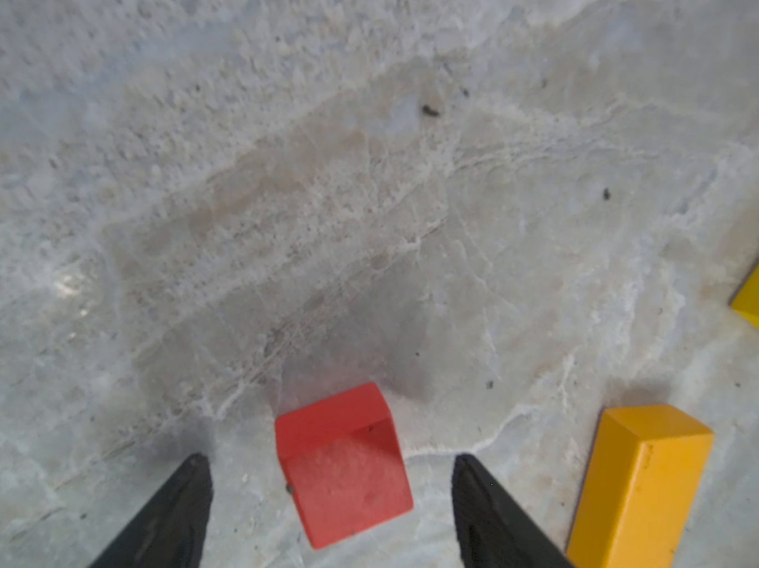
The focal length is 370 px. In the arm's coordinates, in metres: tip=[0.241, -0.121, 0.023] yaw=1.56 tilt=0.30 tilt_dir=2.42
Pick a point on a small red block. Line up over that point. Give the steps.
Small red block: pixel (344, 489)
Going straight down, the gripper lands at: (334, 468)
Offset right in the image ~ 0.002 m
Offset up in the image ~ -0.004 m
Image right, in the arm's axes = (cos(yaw), sin(yaw)) = (cos(1.56), sin(1.56)) = (0.011, 1.000)
Image up, in the arm's axes = (-sin(yaw), cos(yaw)) = (-1.000, 0.011)
Move = offset right * image right + offset up * image up = 0.002 * (0.011, 1.000) + (-0.004) * (-1.000, 0.011) = (0.004, 0.002) m
Target = tip + move = (0.241, -0.121) + (0.004, 0.002) = (0.245, -0.119) m
Length of the move = sqrt(0.004**2 + 0.002**2) = 0.004 m
Already lined up (within 0.02 m)? 0.004 < 0.02, so yes
